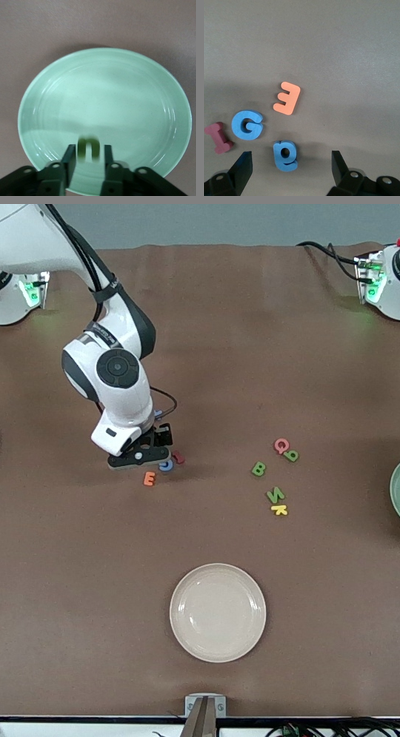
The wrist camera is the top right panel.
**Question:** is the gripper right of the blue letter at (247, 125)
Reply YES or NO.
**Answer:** YES

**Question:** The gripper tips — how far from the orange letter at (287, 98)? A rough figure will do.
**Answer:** 6 cm

